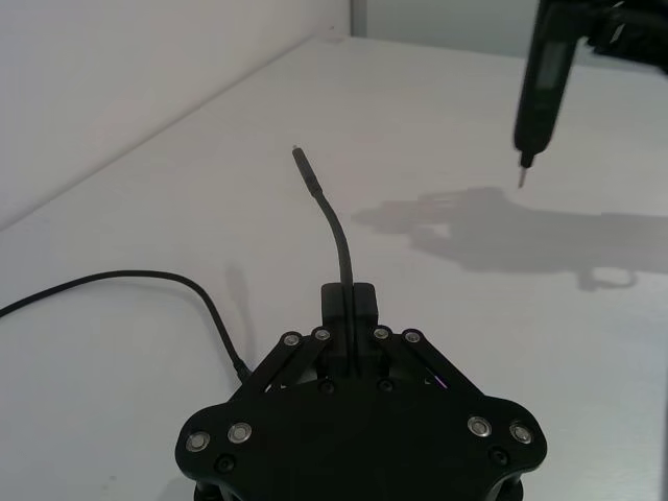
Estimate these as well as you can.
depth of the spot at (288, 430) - 0.099 metres
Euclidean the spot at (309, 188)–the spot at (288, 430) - 0.301 metres
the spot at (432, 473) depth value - 0.088 metres
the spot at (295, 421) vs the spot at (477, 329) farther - the spot at (477, 329)
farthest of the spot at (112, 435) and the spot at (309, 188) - the spot at (309, 188)
